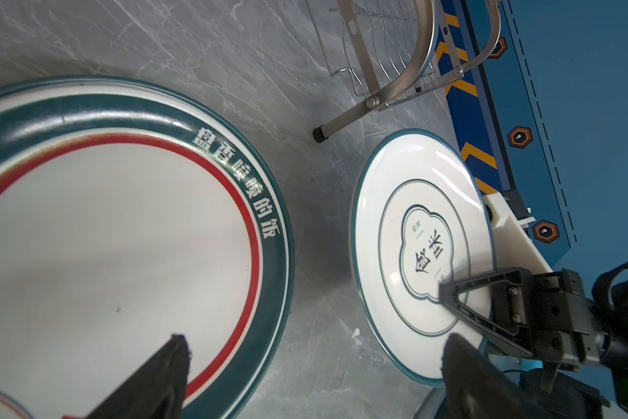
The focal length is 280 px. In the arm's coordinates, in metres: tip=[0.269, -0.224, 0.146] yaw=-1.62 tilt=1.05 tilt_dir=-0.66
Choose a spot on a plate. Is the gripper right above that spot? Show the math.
Plate: at (419, 226)
Going straight down, the gripper lands at: (195, 325)
Gap right in the picture ≈ 0.147 m
Gap up in the picture ≈ 0.064 m
Picture right, in the arm's axes = (cos(yaw), sin(yaw)) = (cos(-1.62), sin(-1.62)) = (-0.049, -0.999)
Picture up, in the arm's axes = (-sin(yaw), cos(yaw)) = (0.999, -0.049)
Move = gap right · picture right + gap up · picture up = 0.147 · (-0.049, -0.999) + 0.064 · (0.999, -0.049) = (0.057, -0.150) m
Target = tip + move = (0.269, -0.224) + (0.057, -0.150) = (0.326, -0.374) m
Distance to move = √(0.057² + (-0.150)²) = 0.160 m
Lined up (within 0.02 m)? 0.160 ≥ 0.02, so no
